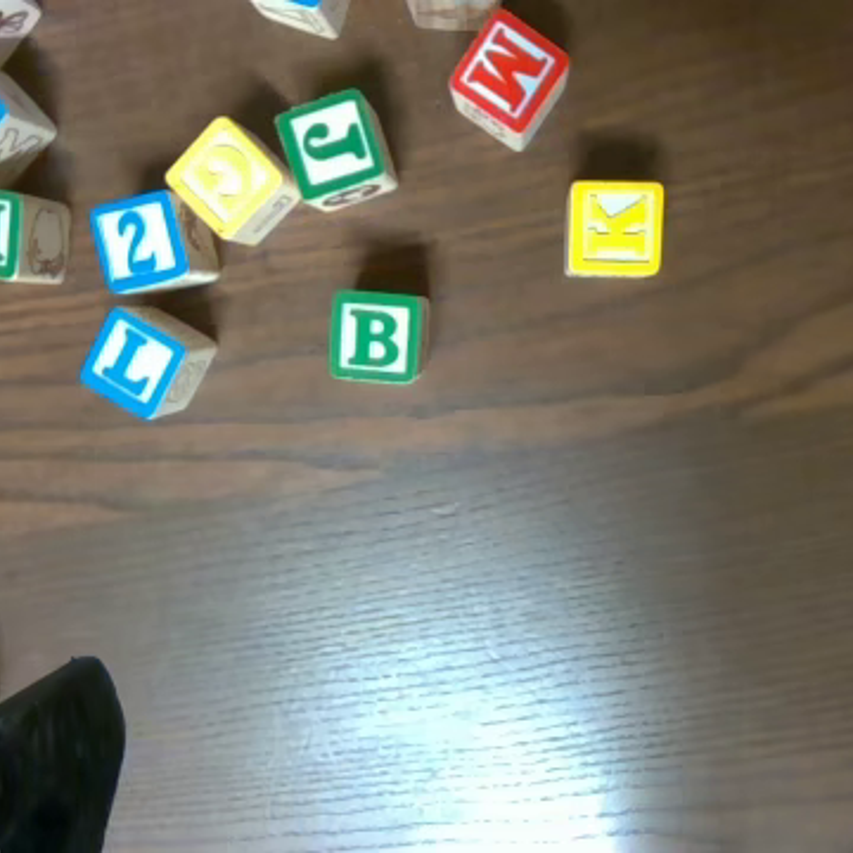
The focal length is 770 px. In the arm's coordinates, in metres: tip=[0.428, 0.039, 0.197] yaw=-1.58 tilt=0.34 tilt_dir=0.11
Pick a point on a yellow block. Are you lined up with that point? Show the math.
Yellow block: at (617, 209)
Spot straight below the gripper: (510, 462)
Offset right in the image ≈ 0.035 m
Offset up in the image ≈ 0.090 m
Image right, in the arm's axes = (cos(yaw), sin(yaw)) = (cos(-1.58), sin(-1.58)) = (-0.009, -1.000)
Image up, in the arm's axes = (-sin(yaw), cos(yaw)) = (1.000, -0.009)
Move = offset right × image right + offset up × image up = 0.035 × (-0.009, -1.000) + 0.090 × (1.000, -0.009) = (0.090, -0.036) m
New position = tip + move = (0.428, 0.039) + (0.090, -0.036) = (0.518, 0.003) m
Length of the move = √(0.090² + (-0.036)²) = 0.097 m
Lined up (within 0.02 m)? 0.097 ≥ 0.02, so no
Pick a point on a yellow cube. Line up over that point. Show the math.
Yellow cube: at (233, 181)
Spot straight below the gripper: (510, 462)
Offset right in the image ≈ -0.094 m
Offset up in the image ≈ 0.100 m
Image right, in the arm's axes = (cos(yaw), sin(yaw)) = (cos(-1.58), sin(-1.58)) = (-0.009, -1.000)
Image up, in the arm's axes = (-sin(yaw), cos(yaw)) = (1.000, -0.009)
Move = offset right × image right + offset up × image up = -0.094 × (-0.009, -1.000) + 0.100 × (1.000, -0.009) = (0.101, 0.093) m
New position = tip + move = (0.428, 0.039) + (0.101, 0.093) = (0.529, 0.132) m
Length of the move = √(0.101² + 0.093²) = 0.137 m
Lined up before the move (within 0.02 m)? 0.137 ≥ 0.02, so no
